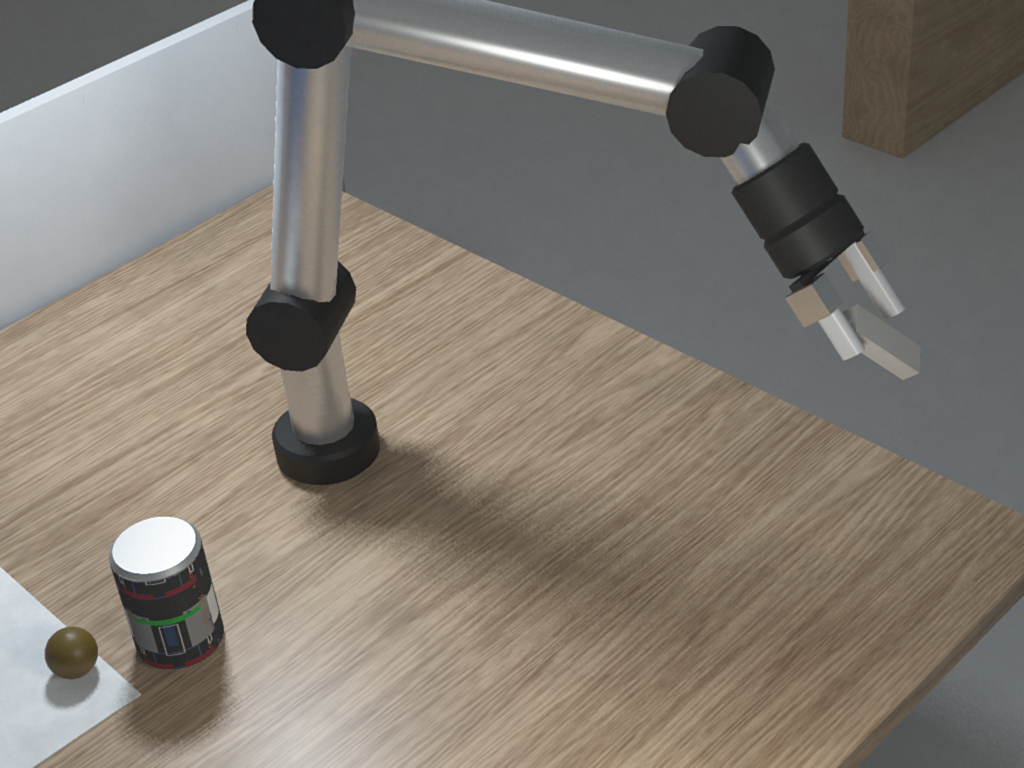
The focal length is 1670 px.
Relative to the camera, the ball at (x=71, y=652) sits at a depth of 4 feet.
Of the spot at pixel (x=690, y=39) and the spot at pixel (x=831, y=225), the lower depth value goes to the spot at pixel (x=831, y=225).
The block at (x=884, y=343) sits 4 feet from the camera.
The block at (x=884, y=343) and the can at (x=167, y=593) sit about 2 feet from each other.
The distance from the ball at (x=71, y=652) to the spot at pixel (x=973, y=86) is 8 feet.
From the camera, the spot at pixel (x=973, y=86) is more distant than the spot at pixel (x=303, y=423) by 6 feet.
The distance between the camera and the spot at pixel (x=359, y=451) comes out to 5 feet.
